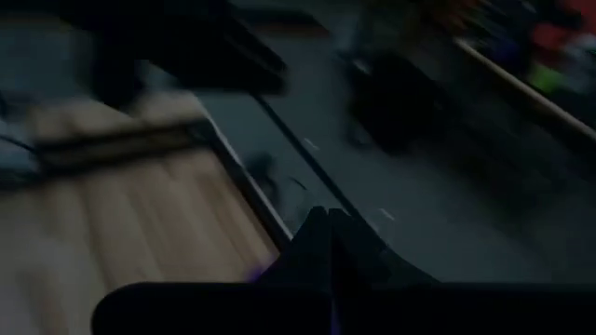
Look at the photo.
### I need to know if point x=99, y=221 is closer than 30 centimeters to the camera.
no

### Give me the direct distance from point x=57, y=155 to point x=507, y=140.
The 3D distance between point x=57, y=155 and point x=507, y=140 comes to 321 centimeters.

### Where along the depth axis is point x=294, y=183, counting from the camera?
Point x=294, y=183 appears at a camera distance of 180 centimeters.

### Report the depth value at point x=507, y=140.
Looking through the camera, point x=507, y=140 is about 275 centimeters away.

### Depth estimate for point x=241, y=197, please.
Point x=241, y=197 sits 57 centimeters from the camera.

